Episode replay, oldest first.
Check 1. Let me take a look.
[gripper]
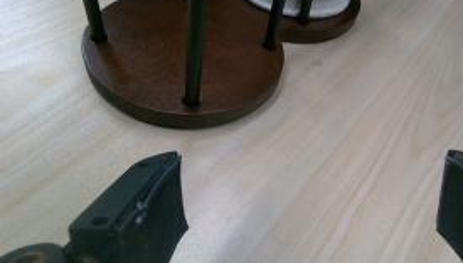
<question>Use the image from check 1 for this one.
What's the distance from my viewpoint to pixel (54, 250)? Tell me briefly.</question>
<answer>It's about 0.06 metres away.</answer>
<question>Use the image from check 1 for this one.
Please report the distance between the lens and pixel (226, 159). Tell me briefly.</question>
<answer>Depth: 0.18 metres.</answer>
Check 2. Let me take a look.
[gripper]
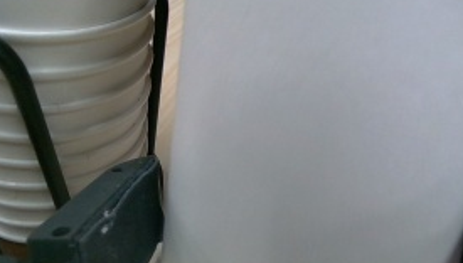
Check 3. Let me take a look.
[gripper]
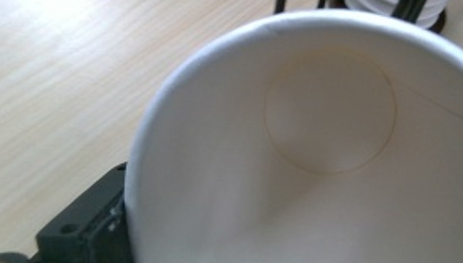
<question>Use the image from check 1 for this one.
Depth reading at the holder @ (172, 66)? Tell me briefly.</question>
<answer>It's roughly 0.20 metres from the lens.</answer>
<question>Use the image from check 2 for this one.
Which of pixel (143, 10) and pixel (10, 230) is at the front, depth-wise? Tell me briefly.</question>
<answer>Closer: pixel (143, 10)</answer>
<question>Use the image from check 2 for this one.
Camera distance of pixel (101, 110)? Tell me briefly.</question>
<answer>About 0.15 metres from the camera.</answer>
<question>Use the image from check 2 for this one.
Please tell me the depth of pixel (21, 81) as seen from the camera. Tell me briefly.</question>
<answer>Estimated at 0.12 metres.</answer>
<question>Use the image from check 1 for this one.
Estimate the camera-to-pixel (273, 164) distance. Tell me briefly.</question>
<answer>Pixel (273, 164) sits about 0.18 metres away.</answer>
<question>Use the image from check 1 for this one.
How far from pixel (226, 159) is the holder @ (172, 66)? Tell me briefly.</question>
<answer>Best guess: 0.06 metres.</answer>
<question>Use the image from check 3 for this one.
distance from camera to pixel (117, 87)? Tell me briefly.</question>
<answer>Maybe 0.28 metres.</answer>
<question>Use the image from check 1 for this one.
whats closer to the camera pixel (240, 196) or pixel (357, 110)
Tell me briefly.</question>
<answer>Pixel (240, 196) is closer.</answer>
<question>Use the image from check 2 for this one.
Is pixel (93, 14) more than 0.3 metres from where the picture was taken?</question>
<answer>No</answer>
